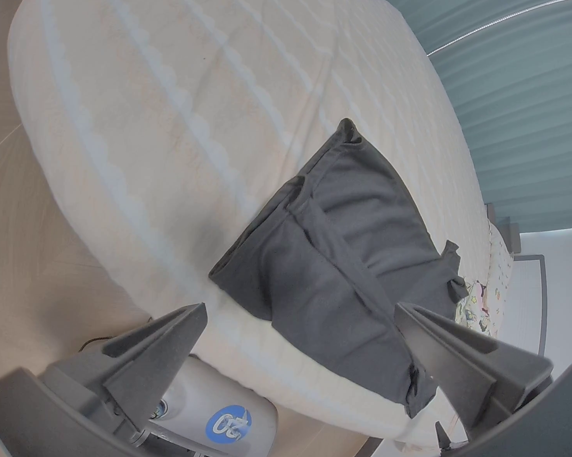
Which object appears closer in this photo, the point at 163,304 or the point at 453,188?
the point at 163,304

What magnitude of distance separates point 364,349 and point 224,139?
29.0 centimetres

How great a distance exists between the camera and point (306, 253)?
7.37 inches

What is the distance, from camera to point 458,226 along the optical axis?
0.52 metres

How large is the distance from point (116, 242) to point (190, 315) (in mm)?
90

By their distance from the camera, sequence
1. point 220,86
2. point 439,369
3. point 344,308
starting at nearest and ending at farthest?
point 439,369
point 220,86
point 344,308

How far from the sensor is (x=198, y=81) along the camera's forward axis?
144mm

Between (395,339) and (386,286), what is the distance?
4.03 inches

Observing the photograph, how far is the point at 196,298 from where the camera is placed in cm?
14.6

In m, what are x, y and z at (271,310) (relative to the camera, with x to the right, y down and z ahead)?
(-0.013, 0.071, 0.168)

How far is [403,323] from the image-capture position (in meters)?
0.08

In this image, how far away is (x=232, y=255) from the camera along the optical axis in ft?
0.51

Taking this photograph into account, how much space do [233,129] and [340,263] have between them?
6.67 inches

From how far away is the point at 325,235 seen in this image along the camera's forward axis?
0.20 m

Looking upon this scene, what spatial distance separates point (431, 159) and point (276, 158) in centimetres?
45.5

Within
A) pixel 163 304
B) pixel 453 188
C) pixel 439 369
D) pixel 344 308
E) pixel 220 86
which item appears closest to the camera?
pixel 439 369

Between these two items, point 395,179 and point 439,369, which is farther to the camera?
point 395,179

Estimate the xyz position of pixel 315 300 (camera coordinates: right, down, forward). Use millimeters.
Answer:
(28, 70, 190)

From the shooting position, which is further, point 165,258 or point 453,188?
point 453,188

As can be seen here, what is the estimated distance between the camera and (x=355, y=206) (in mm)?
234

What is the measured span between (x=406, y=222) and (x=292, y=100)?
10.07 inches

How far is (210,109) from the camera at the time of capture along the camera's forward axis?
15.1cm

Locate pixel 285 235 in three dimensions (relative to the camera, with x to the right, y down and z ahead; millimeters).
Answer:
(0, 6, 179)
